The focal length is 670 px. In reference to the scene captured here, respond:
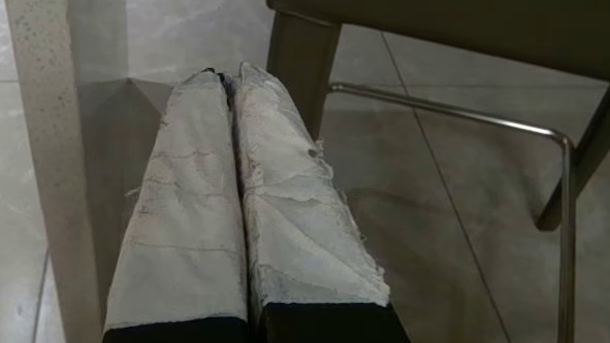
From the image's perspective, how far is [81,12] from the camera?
0.442 meters

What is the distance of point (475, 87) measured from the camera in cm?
128.8

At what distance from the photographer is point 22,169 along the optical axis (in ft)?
3.204

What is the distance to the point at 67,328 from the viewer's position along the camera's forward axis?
2.155 feet

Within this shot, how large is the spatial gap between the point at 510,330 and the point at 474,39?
0.605 meters

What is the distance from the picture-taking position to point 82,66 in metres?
0.447

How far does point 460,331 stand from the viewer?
92.4 cm

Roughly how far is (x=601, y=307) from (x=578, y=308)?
30mm

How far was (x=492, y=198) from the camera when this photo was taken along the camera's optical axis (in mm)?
1097

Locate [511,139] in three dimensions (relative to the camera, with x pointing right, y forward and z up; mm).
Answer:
(330, 1201, 56)

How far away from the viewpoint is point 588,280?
1.018 meters

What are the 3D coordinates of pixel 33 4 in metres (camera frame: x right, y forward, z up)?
(-0.164, 0.381, 0.102)

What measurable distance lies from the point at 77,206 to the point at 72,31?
6.70 inches

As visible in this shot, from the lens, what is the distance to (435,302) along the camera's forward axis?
0.949 metres

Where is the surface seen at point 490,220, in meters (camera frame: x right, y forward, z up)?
(0.262, 1.066, -0.070)
